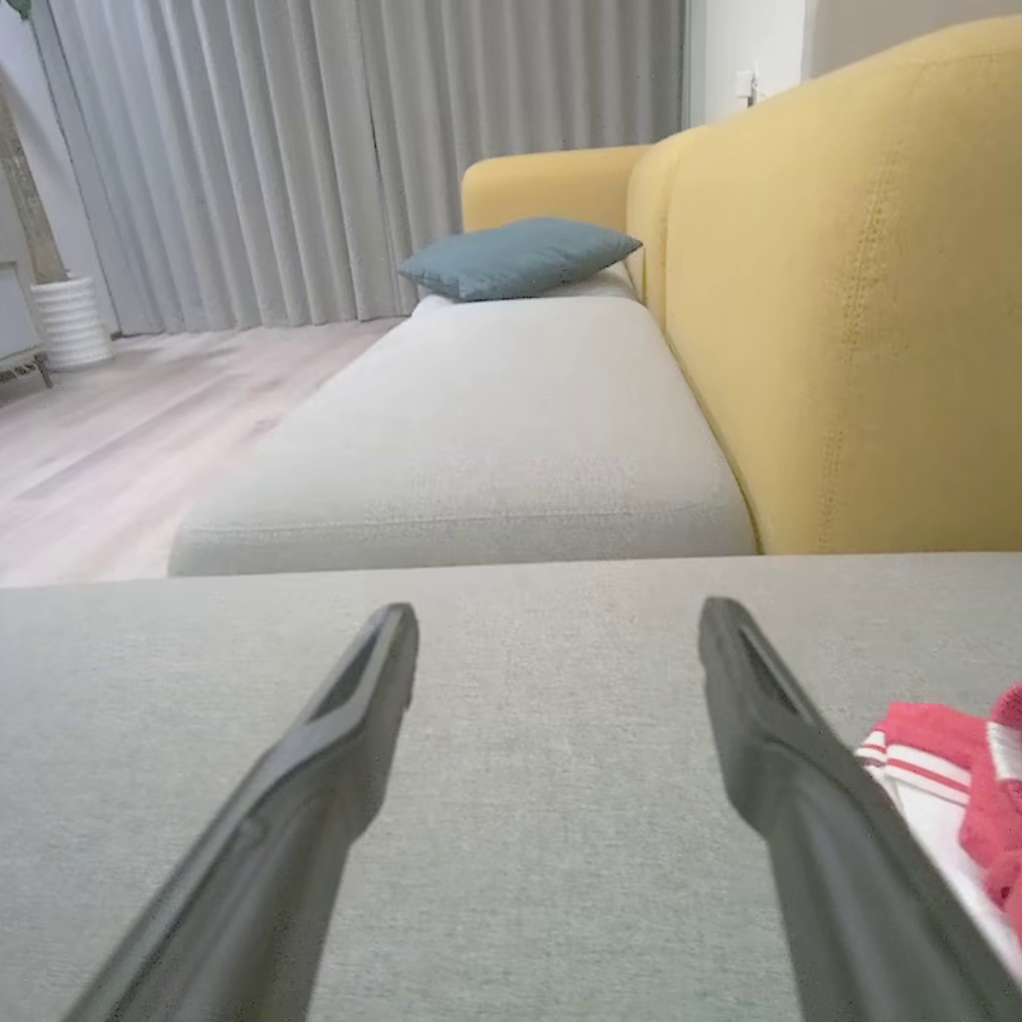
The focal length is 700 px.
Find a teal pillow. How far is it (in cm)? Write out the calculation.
Location: (542, 253)
Edges: (418, 283), (627, 235)
Span in pixels = √((627 - 418)² + (283 - 235)²) = 214 px
Physical span ≈ 52.6 cm
Depth = focal length · physical span / span in pixels = 700 · 52.6 / 214 = 172.1 cm
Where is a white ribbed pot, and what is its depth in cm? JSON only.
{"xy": [75, 338], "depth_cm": 300.3}
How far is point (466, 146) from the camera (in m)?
3.306
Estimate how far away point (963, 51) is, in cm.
42.3
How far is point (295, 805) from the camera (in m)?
0.071
